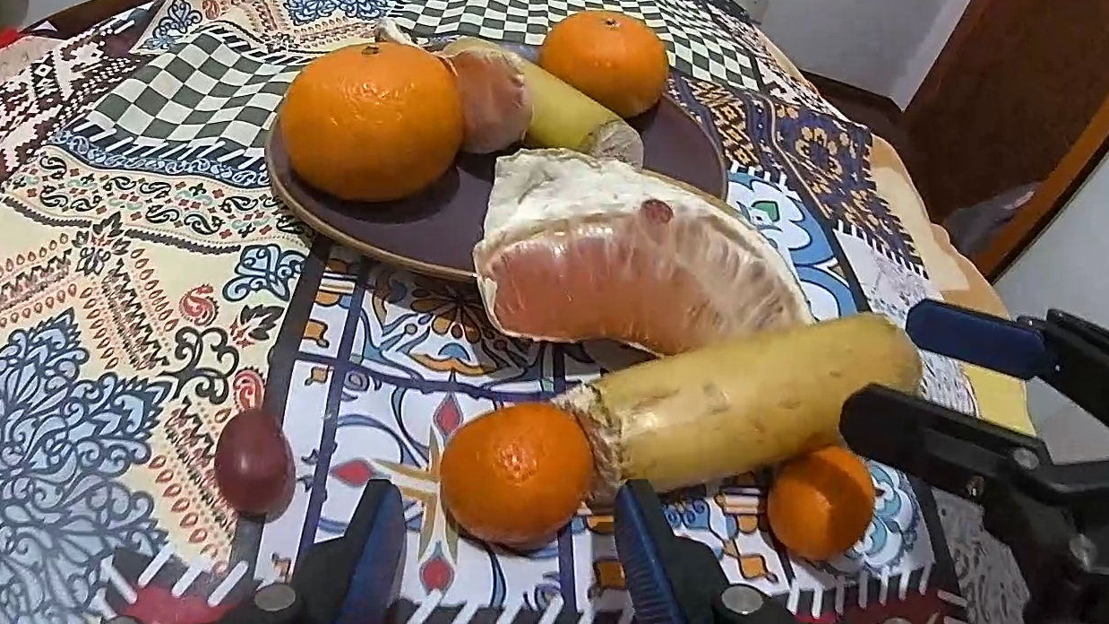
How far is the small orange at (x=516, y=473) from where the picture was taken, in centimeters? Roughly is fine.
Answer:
Approximately 12 centimeters.
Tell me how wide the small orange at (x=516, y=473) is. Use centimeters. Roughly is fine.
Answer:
Close to 4 centimeters.
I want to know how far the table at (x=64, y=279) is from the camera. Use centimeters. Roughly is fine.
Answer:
Roughly 15 centimeters from the viewpoint.
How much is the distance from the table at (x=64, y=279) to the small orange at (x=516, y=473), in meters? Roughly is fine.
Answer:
~0.17 meters
